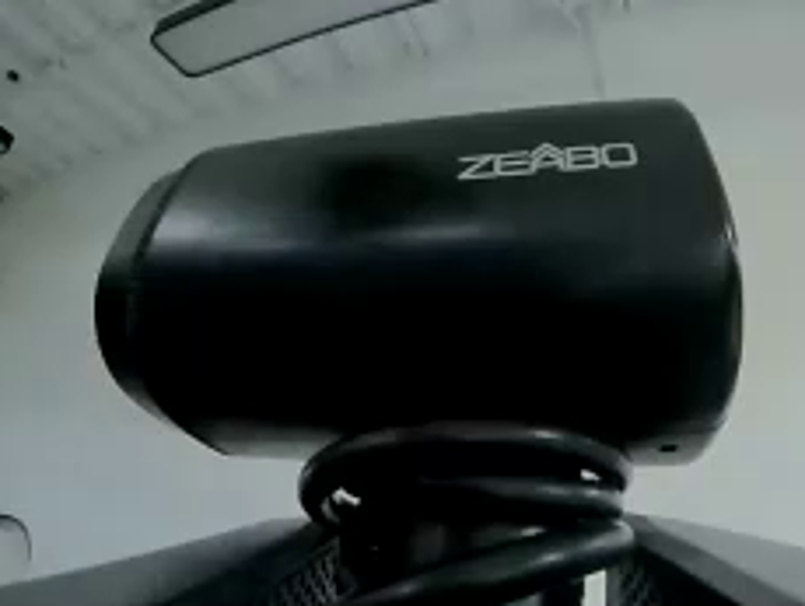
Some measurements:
- need width of the black webcam
- About 5.8 cm across.
